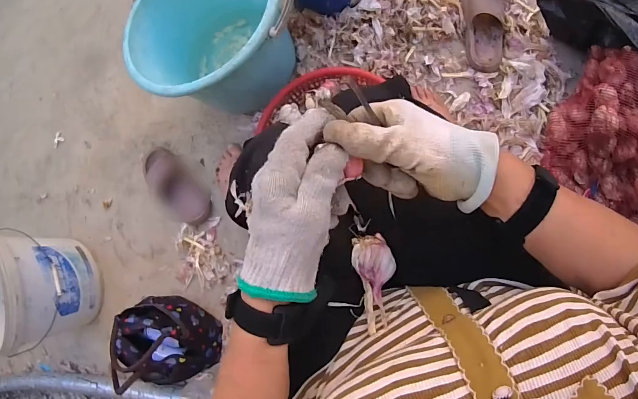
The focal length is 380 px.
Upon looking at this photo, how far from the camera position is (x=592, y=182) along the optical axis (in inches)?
25.92

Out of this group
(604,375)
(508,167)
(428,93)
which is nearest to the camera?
(604,375)

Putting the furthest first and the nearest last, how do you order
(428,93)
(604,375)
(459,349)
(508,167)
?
(428,93) > (508,167) > (459,349) > (604,375)

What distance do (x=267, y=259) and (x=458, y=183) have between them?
15.7cm

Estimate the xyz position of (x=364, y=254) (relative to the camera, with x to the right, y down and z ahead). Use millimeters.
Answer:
(47, 58, 398)

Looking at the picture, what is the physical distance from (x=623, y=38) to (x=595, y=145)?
22.8cm

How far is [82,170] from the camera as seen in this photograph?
0.981 meters

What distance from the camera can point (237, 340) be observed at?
0.292m

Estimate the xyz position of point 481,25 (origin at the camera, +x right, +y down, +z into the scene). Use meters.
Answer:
(0.366, -0.399, 0.751)

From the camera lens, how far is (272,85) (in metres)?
0.802

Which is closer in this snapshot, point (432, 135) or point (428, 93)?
point (432, 135)

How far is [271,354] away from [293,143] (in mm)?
167

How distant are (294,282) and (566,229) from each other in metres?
0.220

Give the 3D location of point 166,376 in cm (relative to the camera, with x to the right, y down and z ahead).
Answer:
(-33.8, 38.5, 73.2)

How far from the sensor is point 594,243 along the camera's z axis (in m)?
0.249

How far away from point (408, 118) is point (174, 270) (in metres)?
0.783

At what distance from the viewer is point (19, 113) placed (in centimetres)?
104.3

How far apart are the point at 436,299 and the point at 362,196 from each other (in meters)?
0.148

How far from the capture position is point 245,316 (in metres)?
0.293

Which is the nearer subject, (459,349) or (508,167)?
(459,349)

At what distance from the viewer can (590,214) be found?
250 millimetres

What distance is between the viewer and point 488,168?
26.0 cm
